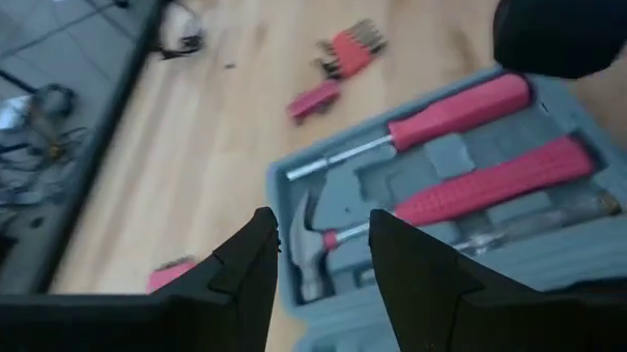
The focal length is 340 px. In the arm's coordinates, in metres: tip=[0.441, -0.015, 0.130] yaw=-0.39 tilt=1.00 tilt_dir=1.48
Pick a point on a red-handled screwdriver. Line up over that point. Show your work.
Red-handled screwdriver: pixel (419, 129)
Where the gripper would land: (402, 304)
Offset right in the image ≈ 0.035 m
Offset up in the image ≈ 0.102 m
Image right, in the arm's axes = (cos(yaw), sin(yaw)) = (cos(-0.39), sin(-0.39)) = (0.925, -0.380)
Image up, in the arm's axes = (-sin(yaw), cos(yaw)) = (0.380, 0.925)
Move = offset right × image right + offset up × image up = 0.035 × (0.925, -0.380) + 0.102 × (0.380, 0.925) = (0.071, 0.081) m
New position = tip + move = (0.441, -0.015) + (0.071, 0.081) = (0.512, 0.066) m
Distance to move = √(0.071² + 0.081²) = 0.108 m
Already lined up (within 0.02 m)? 0.108 ≥ 0.02, so no
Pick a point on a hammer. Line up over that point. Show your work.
Hammer: pixel (311, 251)
Where the gripper would land: (402, 304)
Offset right in the image ≈ -0.050 m
Offset up in the image ≈ 0.034 m
Image right, in the arm's axes = (cos(yaw), sin(yaw)) = (cos(-0.39), sin(-0.39)) = (0.925, -0.380)
Image up, in the arm's axes = (-sin(yaw), cos(yaw)) = (0.380, 0.925)
Move = offset right × image right + offset up × image up = -0.050 × (0.925, -0.380) + 0.034 × (0.380, 0.925) = (-0.033, 0.050) m
New position = tip + move = (0.441, -0.015) + (-0.033, 0.050) = (0.408, 0.035) m
Distance to move = √((-0.033)² + 0.050²) = 0.060 m
Already lined up (within 0.02 m)? 0.060 ≥ 0.02, so no
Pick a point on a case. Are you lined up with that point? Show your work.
Case: pixel (449, 156)
Where the gripper would land: (402, 304)
Offset right in the image ≈ 0.049 m
Offset up in the image ≈ 0.081 m
Image right, in the arm's axes = (cos(yaw), sin(yaw)) = (cos(-0.39), sin(-0.39)) = (0.925, -0.380)
Image up, in the arm's axes = (-sin(yaw), cos(yaw)) = (0.380, 0.925)
Move = offset right × image right + offset up × image up = 0.049 × (0.925, -0.380) + 0.081 × (0.380, 0.925) = (0.076, 0.056) m
New position = tip + move = (0.441, -0.015) + (0.076, 0.056) = (0.517, 0.041) m
Distance to move = √(0.076² + 0.056²) = 0.094 m
Lined up (within 0.02 m)? 0.094 ≥ 0.02, so no
